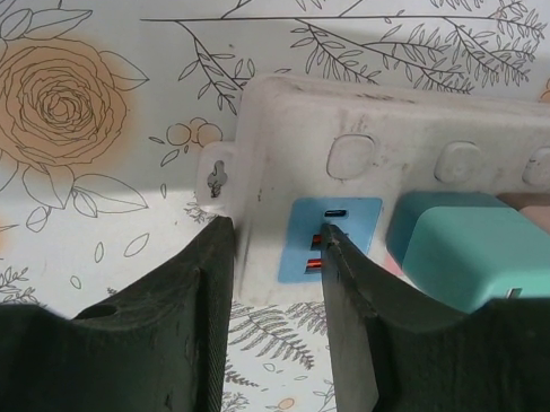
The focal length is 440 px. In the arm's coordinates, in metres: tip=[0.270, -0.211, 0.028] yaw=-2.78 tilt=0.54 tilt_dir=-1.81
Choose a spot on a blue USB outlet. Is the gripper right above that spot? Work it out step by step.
Blue USB outlet: pixel (356, 215)
Spot straight below the gripper: (276, 229)
Gap right in the image ≈ 0.026 m
Gap up in the image ≈ 0.004 m
Image right, in the arm's axes = (cos(yaw), sin(yaw)) = (cos(-2.78), sin(-2.78)) = (-0.935, -0.354)
Image up, in the arm's axes = (-sin(yaw), cos(yaw)) = (0.354, -0.935)
Move = gap right × image right + gap up × image up = 0.026 × (-0.935, -0.354) + 0.004 × (0.354, -0.935) = (-0.023, -0.013) m
Target = tip + move = (0.270, -0.211) + (-0.023, -0.013) = (0.247, -0.224) m
Distance to move = √((-0.023)² + (-0.013)²) = 0.026 m
Lined up (within 0.02 m)? 0.026 ≥ 0.02, so no
